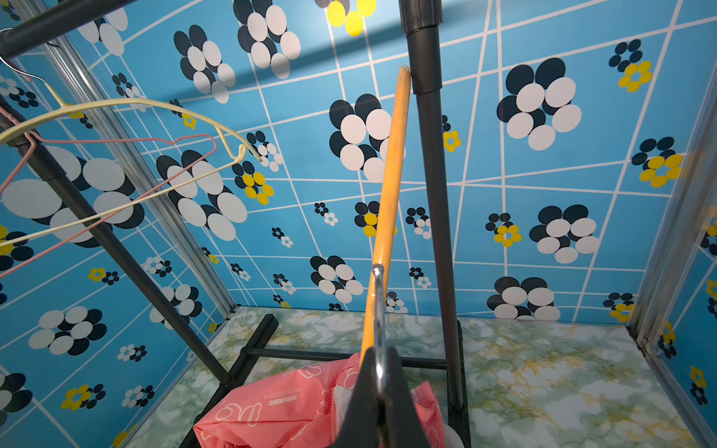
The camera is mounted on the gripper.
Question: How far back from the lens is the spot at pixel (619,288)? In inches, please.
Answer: 21.7 inches.

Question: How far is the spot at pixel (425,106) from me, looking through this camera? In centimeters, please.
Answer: 23.1 centimeters.

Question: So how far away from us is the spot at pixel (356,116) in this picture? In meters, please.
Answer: 0.513 meters.

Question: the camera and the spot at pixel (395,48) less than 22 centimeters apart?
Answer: No.

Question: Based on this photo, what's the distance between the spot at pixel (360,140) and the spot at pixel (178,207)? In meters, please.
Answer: 0.642 meters.

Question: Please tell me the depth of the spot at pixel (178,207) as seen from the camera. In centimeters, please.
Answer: 77.9 centimeters.

